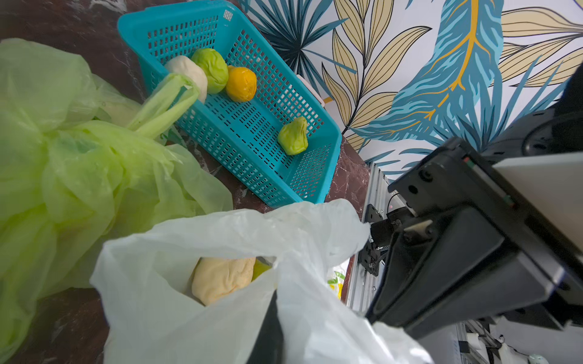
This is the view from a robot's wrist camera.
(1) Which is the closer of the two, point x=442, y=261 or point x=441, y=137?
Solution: Point x=442, y=261.
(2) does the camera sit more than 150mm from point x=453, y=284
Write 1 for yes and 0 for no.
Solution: 0
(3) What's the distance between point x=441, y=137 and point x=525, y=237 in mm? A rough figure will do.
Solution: 698mm.
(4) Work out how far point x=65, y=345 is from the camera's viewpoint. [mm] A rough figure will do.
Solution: 191mm.
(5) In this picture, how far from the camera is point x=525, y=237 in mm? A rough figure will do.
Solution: 95mm.
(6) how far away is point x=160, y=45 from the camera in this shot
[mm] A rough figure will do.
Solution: 303mm.
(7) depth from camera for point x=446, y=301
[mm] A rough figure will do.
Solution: 95mm.
